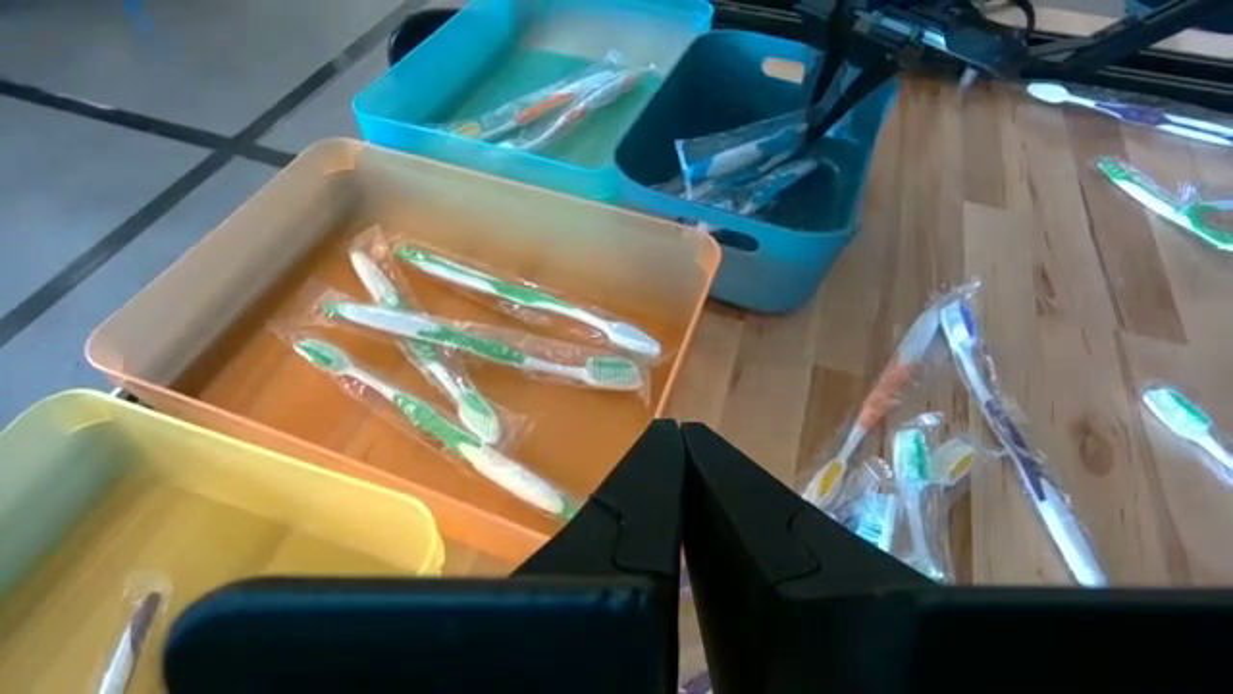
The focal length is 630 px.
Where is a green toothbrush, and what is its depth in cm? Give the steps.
Position in the image: (609, 373)
Edge pixels: (325, 311), (642, 379)
Span in the image = sqrt((642 - 325)**2 + (379 - 311)**2) = 324 px
Actual span ~ 18.5 cm
Depth = focal length * actual span / span in the image = 630 * 18.5 / 324 = 36.0 cm
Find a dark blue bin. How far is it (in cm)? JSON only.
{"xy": [721, 93], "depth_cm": 47.6}
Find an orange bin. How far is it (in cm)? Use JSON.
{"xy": [185, 347], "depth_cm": 32.6}
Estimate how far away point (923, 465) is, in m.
0.301
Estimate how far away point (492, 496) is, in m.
0.302
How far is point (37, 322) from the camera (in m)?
1.451
